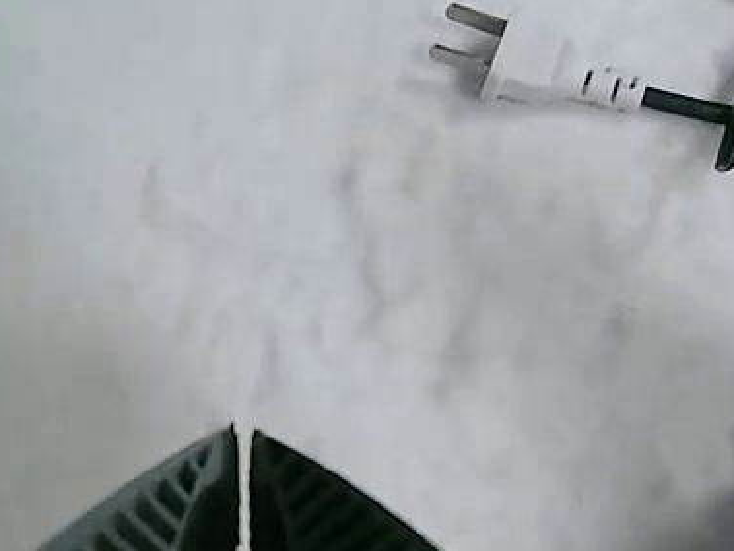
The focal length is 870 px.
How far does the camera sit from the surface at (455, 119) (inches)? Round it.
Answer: 9 inches
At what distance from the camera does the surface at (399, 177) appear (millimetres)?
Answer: 220 millimetres
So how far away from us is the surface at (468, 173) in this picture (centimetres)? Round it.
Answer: 22 centimetres
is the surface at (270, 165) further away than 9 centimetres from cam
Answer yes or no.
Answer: yes
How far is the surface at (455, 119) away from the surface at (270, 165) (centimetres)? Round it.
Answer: 5 centimetres
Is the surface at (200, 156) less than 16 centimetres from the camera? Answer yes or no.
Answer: no
